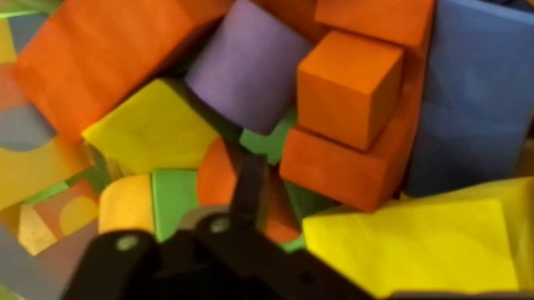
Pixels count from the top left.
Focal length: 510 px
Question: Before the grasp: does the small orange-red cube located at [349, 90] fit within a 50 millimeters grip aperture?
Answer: yes

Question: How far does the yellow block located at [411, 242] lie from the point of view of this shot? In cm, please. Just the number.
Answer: 15.9

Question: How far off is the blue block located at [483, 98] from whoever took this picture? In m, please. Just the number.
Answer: 0.159

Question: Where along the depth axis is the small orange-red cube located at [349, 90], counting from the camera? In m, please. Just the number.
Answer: 0.150

